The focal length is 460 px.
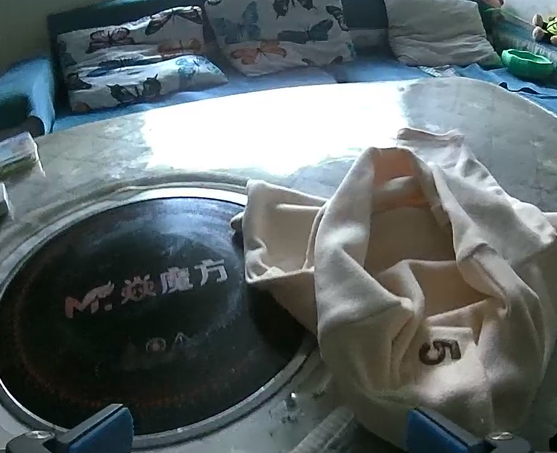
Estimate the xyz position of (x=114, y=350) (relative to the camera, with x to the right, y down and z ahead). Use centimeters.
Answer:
(-9.7, 7.1, 24.9)

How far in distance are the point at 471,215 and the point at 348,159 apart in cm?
17.5

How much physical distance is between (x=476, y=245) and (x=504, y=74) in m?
2.122

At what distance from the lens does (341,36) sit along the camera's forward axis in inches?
78.09

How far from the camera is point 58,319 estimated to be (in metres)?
0.271

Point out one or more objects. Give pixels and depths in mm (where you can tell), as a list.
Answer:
- round black glass plate [140,310]
- cream sweatshirt [429,285]: 260 mm

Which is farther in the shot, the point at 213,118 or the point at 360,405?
the point at 213,118

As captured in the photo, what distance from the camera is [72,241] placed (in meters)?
0.341

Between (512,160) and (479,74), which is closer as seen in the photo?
(512,160)

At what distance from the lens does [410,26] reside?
82.55 inches

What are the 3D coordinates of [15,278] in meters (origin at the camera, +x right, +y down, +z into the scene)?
(-0.200, 0.033, 0.305)

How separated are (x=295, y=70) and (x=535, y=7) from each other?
5.104ft

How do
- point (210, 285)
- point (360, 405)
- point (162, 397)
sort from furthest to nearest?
1. point (210, 285)
2. point (162, 397)
3. point (360, 405)

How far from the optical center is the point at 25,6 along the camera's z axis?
1.638 m

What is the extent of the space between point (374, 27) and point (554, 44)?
962 millimetres

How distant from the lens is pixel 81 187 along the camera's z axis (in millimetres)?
411

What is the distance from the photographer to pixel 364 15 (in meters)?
2.086

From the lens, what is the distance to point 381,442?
19.6 cm
